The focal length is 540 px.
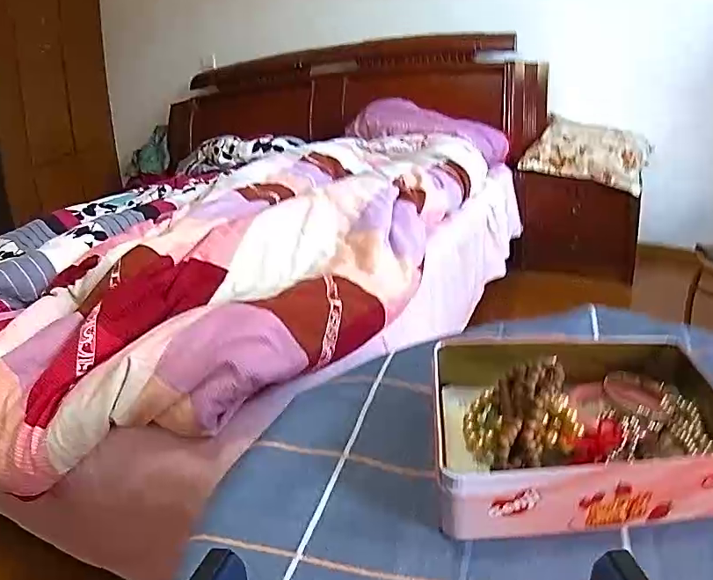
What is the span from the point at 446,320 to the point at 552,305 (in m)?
0.841

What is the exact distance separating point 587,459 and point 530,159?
204.0cm

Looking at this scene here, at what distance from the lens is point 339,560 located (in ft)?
0.877

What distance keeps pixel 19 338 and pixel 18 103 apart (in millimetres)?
2579

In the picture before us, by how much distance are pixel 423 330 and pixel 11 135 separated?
111.82 inches

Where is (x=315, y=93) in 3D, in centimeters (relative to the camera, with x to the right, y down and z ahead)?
(-22.1, -99.4, 259.8)

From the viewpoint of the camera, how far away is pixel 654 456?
312 millimetres

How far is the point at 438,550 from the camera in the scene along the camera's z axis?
269 mm

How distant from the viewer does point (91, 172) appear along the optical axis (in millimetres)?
3260

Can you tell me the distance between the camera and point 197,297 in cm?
90.3

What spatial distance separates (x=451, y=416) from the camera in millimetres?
373

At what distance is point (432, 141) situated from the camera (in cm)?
195.9

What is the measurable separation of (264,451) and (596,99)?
243.0 centimetres

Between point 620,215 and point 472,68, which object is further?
point 472,68

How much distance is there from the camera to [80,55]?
3030 mm

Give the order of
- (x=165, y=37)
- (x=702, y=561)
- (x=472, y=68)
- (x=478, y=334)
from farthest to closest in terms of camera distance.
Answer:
(x=165, y=37), (x=472, y=68), (x=478, y=334), (x=702, y=561)

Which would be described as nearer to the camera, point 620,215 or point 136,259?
point 136,259

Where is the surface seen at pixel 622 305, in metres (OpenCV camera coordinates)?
(1.020, 0.027, 1.926)

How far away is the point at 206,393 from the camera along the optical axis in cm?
63.3

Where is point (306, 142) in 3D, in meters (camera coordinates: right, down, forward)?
(-0.257, -0.745, 2.640)

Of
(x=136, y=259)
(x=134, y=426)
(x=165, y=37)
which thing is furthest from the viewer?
(x=165, y=37)

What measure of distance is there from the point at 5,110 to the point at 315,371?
9.740 ft

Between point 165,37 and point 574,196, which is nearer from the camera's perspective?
point 574,196
